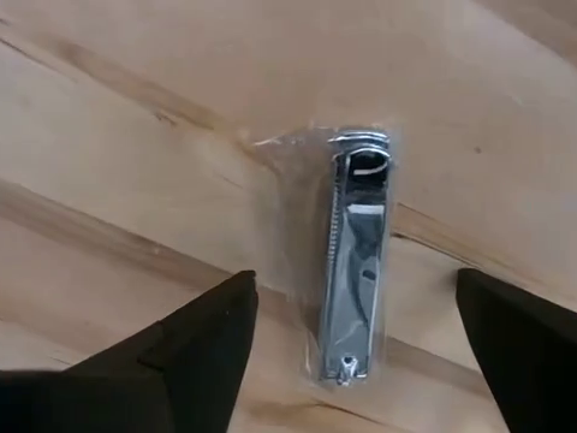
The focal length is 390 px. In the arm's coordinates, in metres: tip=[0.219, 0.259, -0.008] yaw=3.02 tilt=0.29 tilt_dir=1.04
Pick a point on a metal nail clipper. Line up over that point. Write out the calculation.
Metal nail clipper: at (358, 235)
Spot straight below the gripper: (365, 283)
Offset right in the image ≈ -0.003 m
Offset up in the image ≈ 0.020 m
Image right, in the arm's axes = (cos(yaw), sin(yaw)) = (cos(3.02), sin(3.02)) = (-0.993, 0.121)
Image up, in the arm's axes = (-sin(yaw), cos(yaw)) = (-0.121, -0.993)
Move = offset right · image right + offset up · image up = -0.003 · (-0.993, 0.121) + 0.020 · (-0.121, -0.993) = (0.001, -0.020) m
Goal = tip + move = (0.219, 0.259) + (0.001, -0.020) = (0.220, 0.239) m
Distance to move = √(0.001² + (-0.020)²) = 0.02002 m
Lined up before the move (within 0.02 m)? 0.02002 ≥ 0.02, so no
